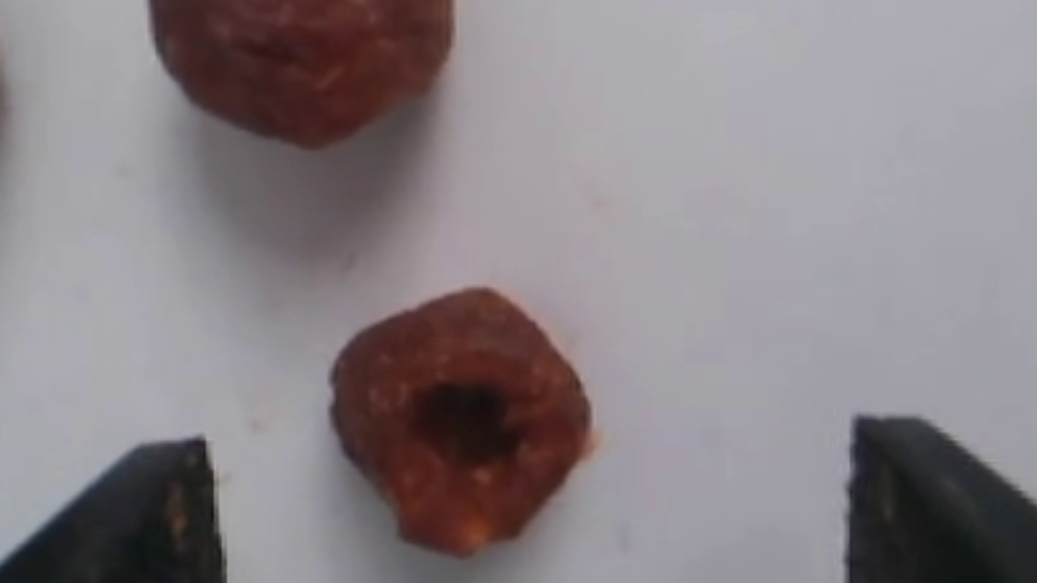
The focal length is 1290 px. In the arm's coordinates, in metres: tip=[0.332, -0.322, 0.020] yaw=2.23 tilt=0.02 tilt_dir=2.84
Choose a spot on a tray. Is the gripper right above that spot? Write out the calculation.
Tray: pixel (903, 72)
Where the gripper would land: (523, 439)
Error right in the picture ≈ 0.041 m
Error up in the picture ≈ 0.034 m
Picture right, in the arm's axes = (cos(yaw), sin(yaw)) = (cos(2.23), sin(2.23)) = (-0.612, 0.790)
Picture up, in the arm's axes = (-sin(yaw), cos(yaw)) = (-0.790, -0.612)
Move = error right × picture right + error up × picture up = 0.041 × (-0.612, 0.790) + 0.034 × (-0.790, -0.612) = (-0.052, 0.012) m
Target = tip + move = (0.332, -0.322) + (-0.052, 0.012) = (0.280, -0.310) m
Length of the move = √((-0.052)² + 0.012²) = 0.053 m
Lined up (within 0.02 m)? 0.053 ≥ 0.02, so no
